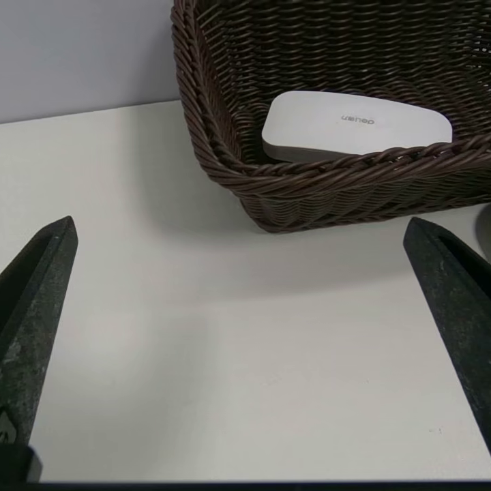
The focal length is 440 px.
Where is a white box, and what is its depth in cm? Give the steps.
Position in the image: (355, 126)
Edges: (263, 126), (451, 126)
Size in the image = 451 - 263 = 188 px
True size ~ 13.1 cm
Depth = focal length * true size / size in the image = 440 * 13.1 / 188 = 30.7 cm
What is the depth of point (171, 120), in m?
0.397
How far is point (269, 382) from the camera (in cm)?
26.1
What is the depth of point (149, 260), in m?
0.318
